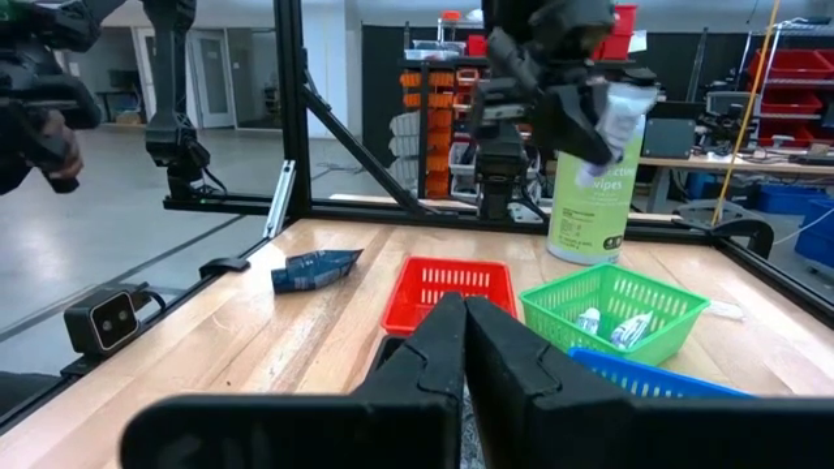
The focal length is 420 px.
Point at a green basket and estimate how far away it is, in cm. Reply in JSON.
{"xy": [613, 306], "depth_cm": 48.2}
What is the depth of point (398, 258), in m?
0.639
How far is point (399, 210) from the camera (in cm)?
83.8
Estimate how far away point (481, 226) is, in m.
0.771
